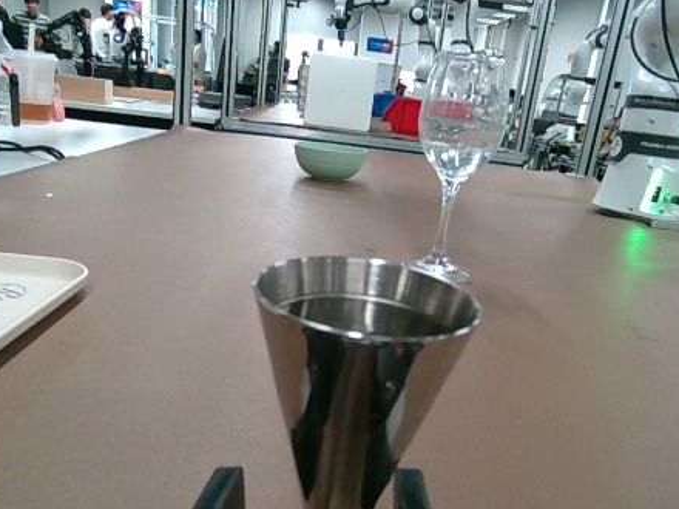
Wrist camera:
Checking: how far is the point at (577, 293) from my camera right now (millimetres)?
Its depth is about 557 millimetres.

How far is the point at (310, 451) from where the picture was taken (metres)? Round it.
0.12 metres from the camera.

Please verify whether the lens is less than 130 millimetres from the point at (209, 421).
No

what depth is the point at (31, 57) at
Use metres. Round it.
It's 1.49 metres away.

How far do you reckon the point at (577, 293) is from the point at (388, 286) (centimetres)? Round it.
Around 47 centimetres, point to point.

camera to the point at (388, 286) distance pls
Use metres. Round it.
Around 0.14 metres.

